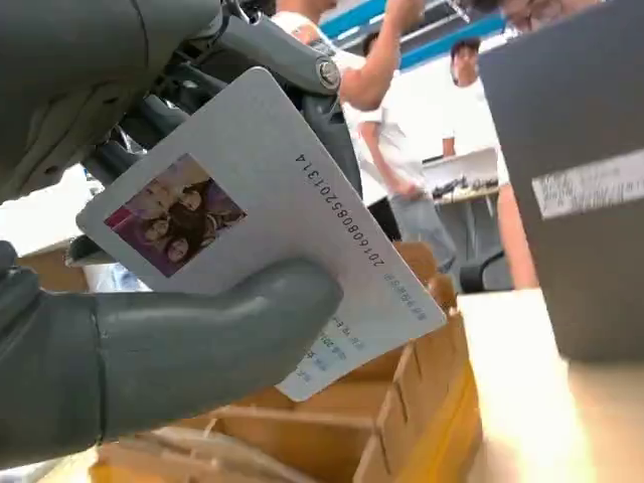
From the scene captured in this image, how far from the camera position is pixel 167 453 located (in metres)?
0.233

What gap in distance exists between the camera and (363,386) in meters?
0.282

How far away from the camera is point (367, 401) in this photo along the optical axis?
0.270 metres

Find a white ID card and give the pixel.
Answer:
[280, 231]

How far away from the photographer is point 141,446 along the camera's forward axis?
24.4 centimetres
